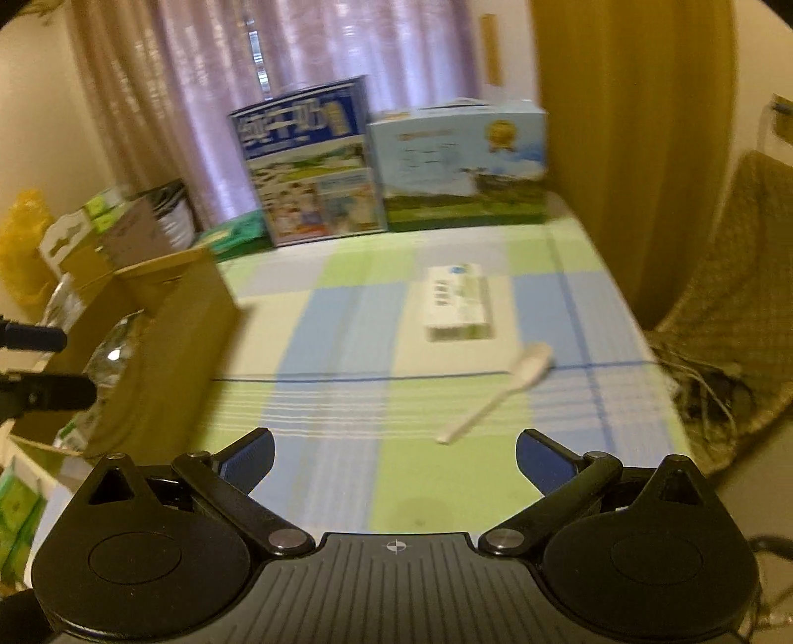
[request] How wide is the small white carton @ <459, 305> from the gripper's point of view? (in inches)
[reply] 3.1 in
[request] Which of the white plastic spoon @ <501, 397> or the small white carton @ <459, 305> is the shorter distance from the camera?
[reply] The white plastic spoon
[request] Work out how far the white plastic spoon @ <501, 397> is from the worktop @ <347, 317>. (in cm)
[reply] 23.5 cm
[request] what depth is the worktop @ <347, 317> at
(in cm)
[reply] 50.0 cm
